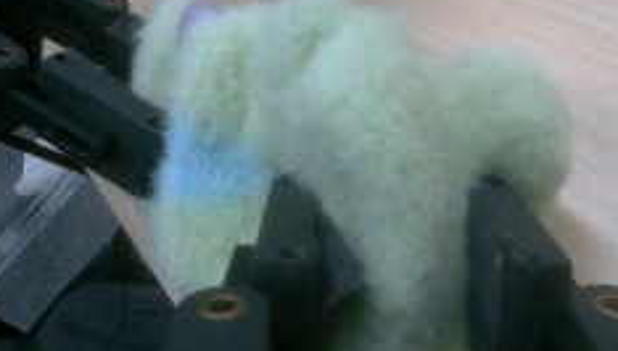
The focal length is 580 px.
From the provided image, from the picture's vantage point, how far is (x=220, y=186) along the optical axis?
9.9cm

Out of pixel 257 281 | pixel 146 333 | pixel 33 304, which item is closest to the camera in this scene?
pixel 257 281

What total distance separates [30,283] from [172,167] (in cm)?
131.9

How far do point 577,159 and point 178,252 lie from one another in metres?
0.10

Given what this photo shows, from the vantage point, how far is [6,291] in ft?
4.24

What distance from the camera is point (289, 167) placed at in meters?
0.09

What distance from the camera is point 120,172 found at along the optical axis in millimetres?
142

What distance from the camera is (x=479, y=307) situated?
0.270ft

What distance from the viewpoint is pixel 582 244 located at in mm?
126

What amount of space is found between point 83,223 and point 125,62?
1.19 meters

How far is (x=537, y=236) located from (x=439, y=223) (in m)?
0.01

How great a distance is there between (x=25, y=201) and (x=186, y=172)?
4.834 ft

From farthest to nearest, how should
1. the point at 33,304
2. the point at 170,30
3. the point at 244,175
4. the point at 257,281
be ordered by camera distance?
1. the point at 33,304
2. the point at 170,30
3. the point at 244,175
4. the point at 257,281

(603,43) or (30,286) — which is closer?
(603,43)

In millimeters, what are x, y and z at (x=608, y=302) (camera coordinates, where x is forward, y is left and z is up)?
(70, -38, -16)

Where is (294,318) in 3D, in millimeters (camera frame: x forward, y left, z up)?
(74, 2, -18)

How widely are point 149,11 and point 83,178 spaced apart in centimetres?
115.5

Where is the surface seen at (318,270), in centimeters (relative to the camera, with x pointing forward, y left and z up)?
(7.6, -0.1, -1.3)

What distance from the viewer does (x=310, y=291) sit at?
0.07 meters

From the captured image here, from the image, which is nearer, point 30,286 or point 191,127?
point 191,127

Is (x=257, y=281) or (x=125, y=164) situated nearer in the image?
(x=257, y=281)

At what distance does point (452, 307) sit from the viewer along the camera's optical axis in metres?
0.09

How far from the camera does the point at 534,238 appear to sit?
7.6cm
